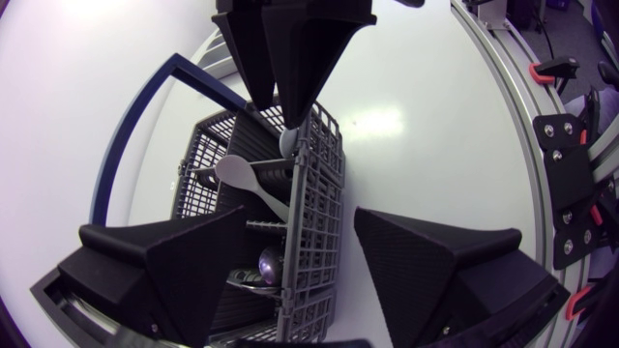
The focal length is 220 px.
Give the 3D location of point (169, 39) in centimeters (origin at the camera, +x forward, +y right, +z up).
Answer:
(69.5, -54.2, 49.3)

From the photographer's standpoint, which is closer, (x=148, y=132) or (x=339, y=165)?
(x=339, y=165)

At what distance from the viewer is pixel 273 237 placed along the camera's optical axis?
22.8 centimetres

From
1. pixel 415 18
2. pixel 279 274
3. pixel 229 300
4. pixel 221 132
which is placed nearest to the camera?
pixel 279 274

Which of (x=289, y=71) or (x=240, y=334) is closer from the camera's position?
(x=289, y=71)

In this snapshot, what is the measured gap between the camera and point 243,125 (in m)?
0.207

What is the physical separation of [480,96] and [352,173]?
204 mm

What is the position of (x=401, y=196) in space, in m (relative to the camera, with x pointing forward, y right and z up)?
(0.216, 0.109, -0.042)

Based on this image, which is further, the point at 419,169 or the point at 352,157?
the point at 352,157

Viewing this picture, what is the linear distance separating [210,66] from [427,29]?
45.6 cm

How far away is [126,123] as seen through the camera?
0.328ft

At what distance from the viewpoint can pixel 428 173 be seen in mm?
210

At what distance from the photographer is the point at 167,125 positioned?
56.8cm

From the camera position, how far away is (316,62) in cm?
11.0

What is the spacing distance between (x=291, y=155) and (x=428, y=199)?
0.506 feet

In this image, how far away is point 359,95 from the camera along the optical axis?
0.293 m

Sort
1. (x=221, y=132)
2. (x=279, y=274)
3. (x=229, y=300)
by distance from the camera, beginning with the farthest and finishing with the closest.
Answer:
(x=221, y=132)
(x=229, y=300)
(x=279, y=274)

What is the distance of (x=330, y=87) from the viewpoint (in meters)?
0.323

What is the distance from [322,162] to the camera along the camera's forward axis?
183 mm

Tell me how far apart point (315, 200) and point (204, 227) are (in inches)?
4.13

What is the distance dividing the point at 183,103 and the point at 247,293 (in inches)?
22.25

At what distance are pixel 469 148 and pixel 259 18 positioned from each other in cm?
24.5

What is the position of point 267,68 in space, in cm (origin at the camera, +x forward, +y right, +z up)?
(15.0, -2.4, 6.6)
